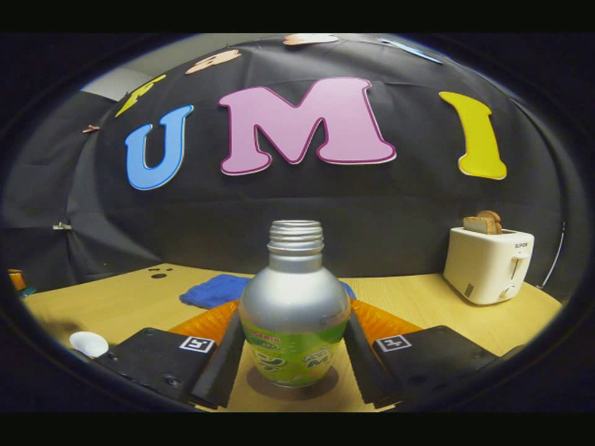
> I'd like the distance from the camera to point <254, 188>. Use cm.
~40.9 centimeters.
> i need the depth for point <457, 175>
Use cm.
~30.3 centimeters.
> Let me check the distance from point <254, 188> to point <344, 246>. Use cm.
~24.1 centimeters.
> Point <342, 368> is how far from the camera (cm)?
~15.6 centimeters.
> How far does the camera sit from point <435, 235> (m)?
~0.361 meters.
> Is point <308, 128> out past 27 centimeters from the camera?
Yes.
